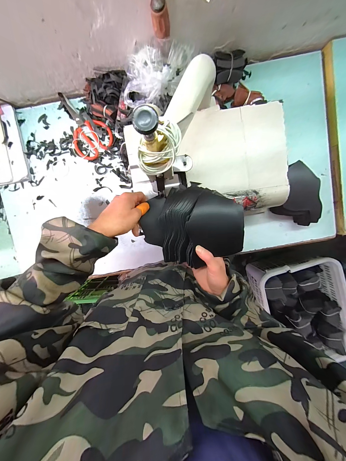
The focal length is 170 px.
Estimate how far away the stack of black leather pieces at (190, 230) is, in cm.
34.9
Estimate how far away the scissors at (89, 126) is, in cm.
49.5
